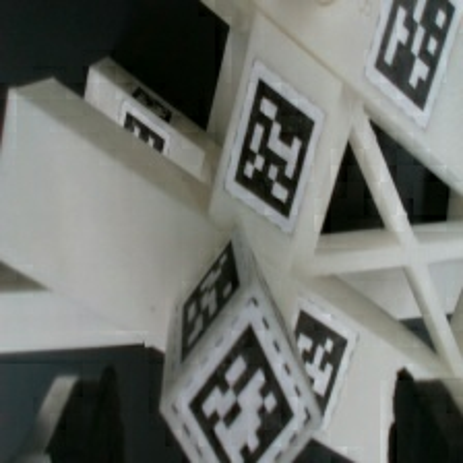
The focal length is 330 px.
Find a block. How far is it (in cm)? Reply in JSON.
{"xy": [236, 387], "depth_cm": 8.2}
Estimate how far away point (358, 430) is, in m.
0.13
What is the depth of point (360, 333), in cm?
12.0
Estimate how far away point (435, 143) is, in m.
0.11
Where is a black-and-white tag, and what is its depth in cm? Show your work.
Position in the image: (273, 147)
Endpoints: (237, 138), (311, 156)
Span in pixels = sqrt((311 - 237)**2 + (156 - 138)**2) = 76 px
Real span ~ 2.5 cm
Distance = focal length * real span / span in pixels = 330 * 2.5 / 76 = 10.9 cm
